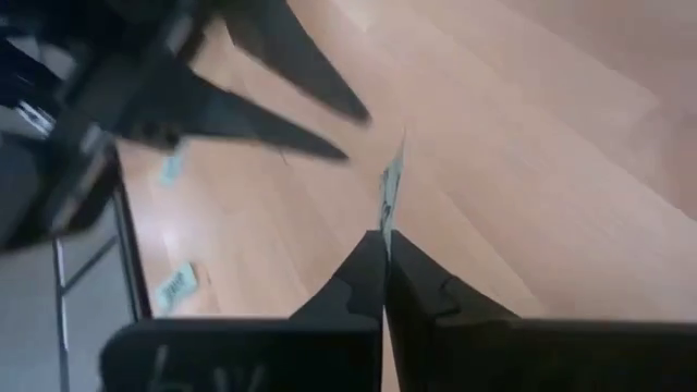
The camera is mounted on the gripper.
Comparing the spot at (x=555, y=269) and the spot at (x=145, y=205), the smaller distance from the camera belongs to the spot at (x=555, y=269).
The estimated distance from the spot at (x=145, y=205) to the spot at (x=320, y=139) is 42.5 cm.
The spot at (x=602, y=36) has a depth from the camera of 25.5 cm.
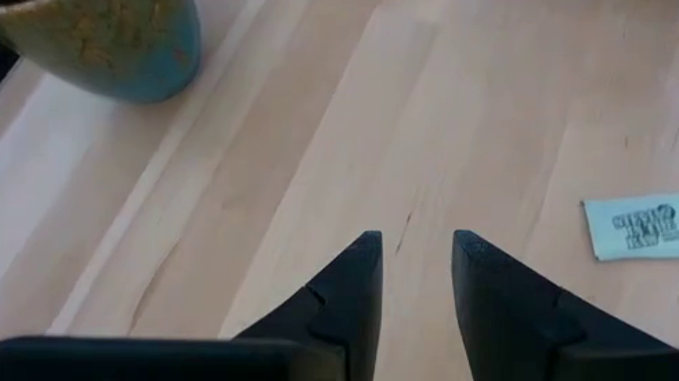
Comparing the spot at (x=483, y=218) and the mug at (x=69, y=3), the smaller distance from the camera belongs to the mug at (x=69, y=3).
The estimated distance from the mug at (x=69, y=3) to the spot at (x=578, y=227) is 27.2 cm.
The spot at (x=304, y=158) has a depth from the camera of 27.6 cm.
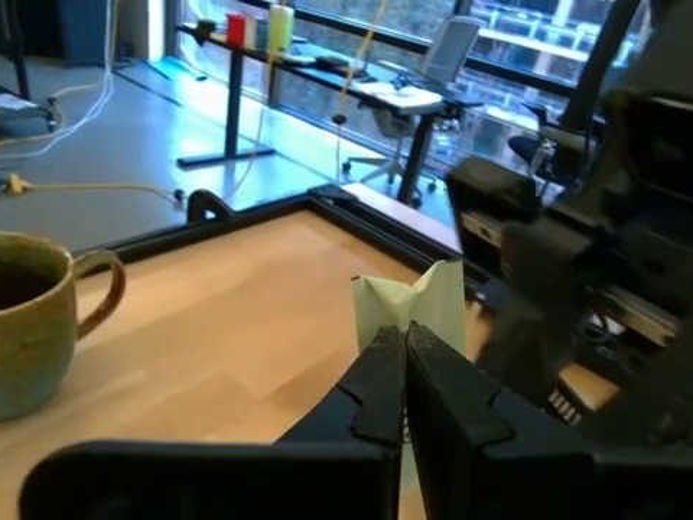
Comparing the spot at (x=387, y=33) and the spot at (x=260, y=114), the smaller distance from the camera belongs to the spot at (x=387, y=33).
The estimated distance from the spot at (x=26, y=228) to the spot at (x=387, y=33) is 291.8 cm.
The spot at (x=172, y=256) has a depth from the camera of 57.2 cm.
